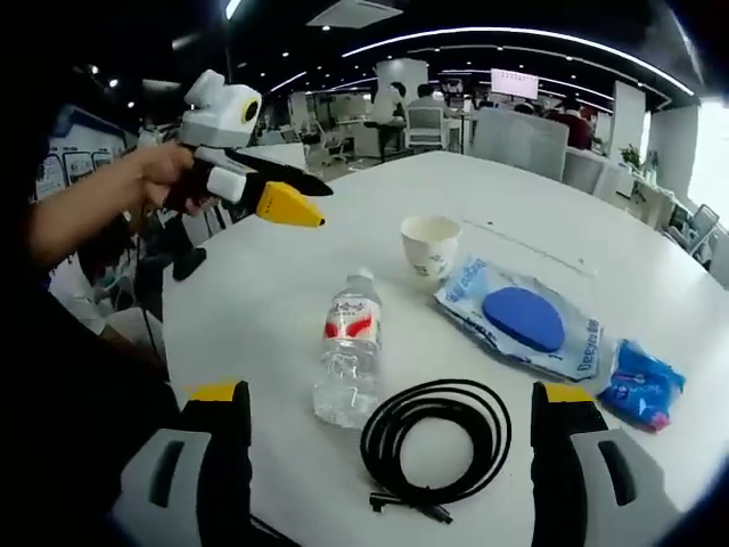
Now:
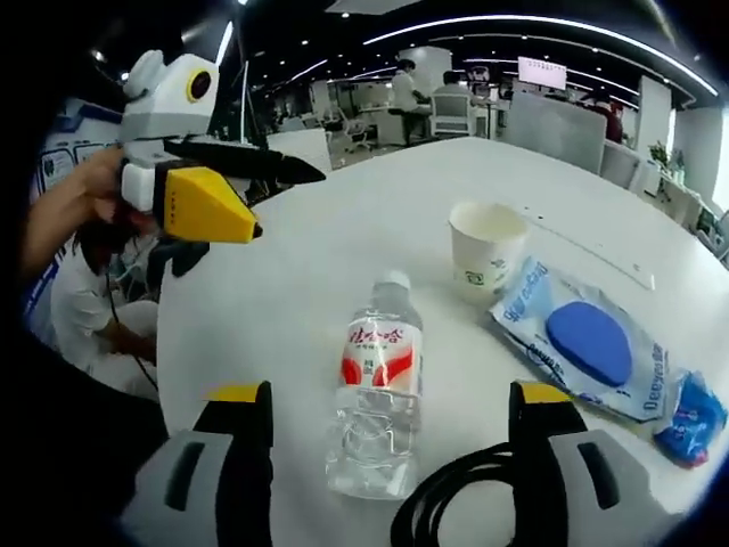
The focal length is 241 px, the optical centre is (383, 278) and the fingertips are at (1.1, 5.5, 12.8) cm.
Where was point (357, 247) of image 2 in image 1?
[333, 252]
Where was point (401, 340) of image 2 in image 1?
[364, 309]
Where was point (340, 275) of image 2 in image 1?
[320, 273]
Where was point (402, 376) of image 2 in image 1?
[365, 331]
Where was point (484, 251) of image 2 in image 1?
[425, 249]
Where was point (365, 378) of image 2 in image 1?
[340, 332]
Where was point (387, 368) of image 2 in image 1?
[354, 326]
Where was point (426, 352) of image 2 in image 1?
[383, 321]
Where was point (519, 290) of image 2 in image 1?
[459, 279]
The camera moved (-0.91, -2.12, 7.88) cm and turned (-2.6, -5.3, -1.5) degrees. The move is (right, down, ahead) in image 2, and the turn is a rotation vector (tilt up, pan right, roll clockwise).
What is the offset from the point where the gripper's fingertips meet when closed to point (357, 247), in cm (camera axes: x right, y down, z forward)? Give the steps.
Match in image 1: (333, 252)
Lens distortion: small
Corrected for the turn = (333, 252) rotated by (2.6, 5.3, 1.5) degrees = (356, 240)
Parallax in y = 240 − 247 = -7 px, too small to triangulate
Depth ≈ 32.6 cm
Right of the camera ≈ -3.7 cm
Down from the camera ≈ -4.1 cm
Offset = (right, down, depth) − fingertips = (-3.7, -4.1, 32.6) − (1.1, 5.5, 12.8) = (-4.8, -9.6, 19.8) cm
If I closed now, would that point be between the fingertips? no
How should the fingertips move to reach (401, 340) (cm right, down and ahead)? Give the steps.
Match in image 1: (364, 309)
Lens distortion: small
Corrected for the turn = (364, 309) rotated by (2.6, 5.3, 1.5) degrees = (386, 298)
Parallax in y = 298 − 340 = -42 px
Pixels from centre = 298 − 278 = 20 px
Depth = (focal length × move down − pixels from centre × move ahead) ÷ parallax = (241 × (-2.12) − 20 × 7.88) ÷ (-42) = (-510.92 − 157.6) ÷ (-42) = -668.52 ÷ (-42) = 15.9 cm
Right of the camera = (x − centre x) × depth ÷ focal length = (401 − 383) × 15.9 ÷ 241 = 1.2 cm
Down from the camera = (y − centre y) × depth ÷ focal length = (340 − 278) × 15.9 ÷ 241 = 4.1 cm
Offset = (right, down, depth) − fingertips = (1.2, 4.1, 15.9) − (1.1, 5.5, 12.8) = (0.1, -1.4, 3.1) cm
If I closed now, would that point be between the fingertips? no
